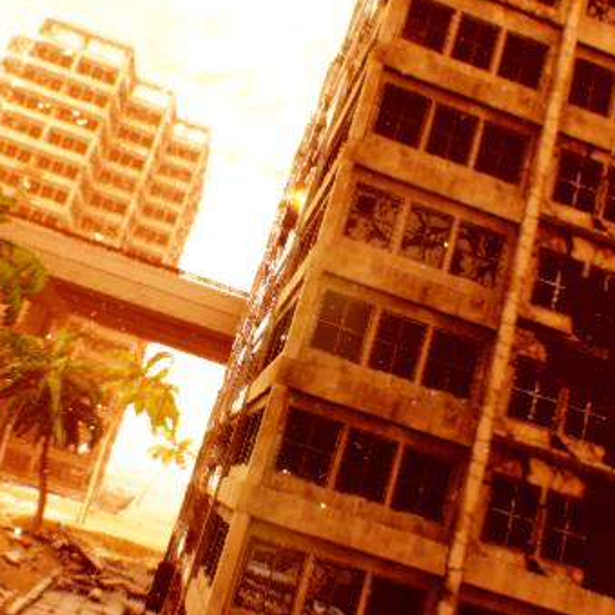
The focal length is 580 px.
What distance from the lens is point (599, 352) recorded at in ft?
51.6

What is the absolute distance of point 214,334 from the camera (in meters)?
42.9

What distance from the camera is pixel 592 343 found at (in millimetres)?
27323

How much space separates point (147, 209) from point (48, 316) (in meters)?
32.1

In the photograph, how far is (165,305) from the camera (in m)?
41.3

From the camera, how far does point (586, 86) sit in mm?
19707

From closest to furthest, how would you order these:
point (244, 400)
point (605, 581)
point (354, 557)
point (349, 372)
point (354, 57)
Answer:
1. point (354, 557)
2. point (349, 372)
3. point (244, 400)
4. point (354, 57)
5. point (605, 581)

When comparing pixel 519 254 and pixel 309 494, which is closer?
pixel 309 494

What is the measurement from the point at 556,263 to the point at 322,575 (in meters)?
13.9

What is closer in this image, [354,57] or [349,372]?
[349,372]

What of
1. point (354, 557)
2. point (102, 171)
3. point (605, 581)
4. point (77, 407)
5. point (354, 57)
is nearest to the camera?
point (354, 557)

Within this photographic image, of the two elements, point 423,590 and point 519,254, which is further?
point 519,254

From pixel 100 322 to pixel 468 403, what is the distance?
4215cm

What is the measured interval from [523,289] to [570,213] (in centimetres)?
268

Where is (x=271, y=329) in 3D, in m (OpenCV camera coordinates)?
(-1.24, 0.76, 18.72)

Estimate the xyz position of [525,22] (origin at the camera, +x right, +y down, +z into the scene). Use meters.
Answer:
(6.00, -7.93, 17.92)

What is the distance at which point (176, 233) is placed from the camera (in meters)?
75.0

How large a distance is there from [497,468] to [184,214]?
67.1 metres

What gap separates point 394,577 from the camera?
1286cm

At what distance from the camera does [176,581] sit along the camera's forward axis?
20.5m

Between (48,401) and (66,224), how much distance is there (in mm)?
31212

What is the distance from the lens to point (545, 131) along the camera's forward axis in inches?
662

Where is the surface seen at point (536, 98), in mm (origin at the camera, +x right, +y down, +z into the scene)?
(6154, -5632, 17301)
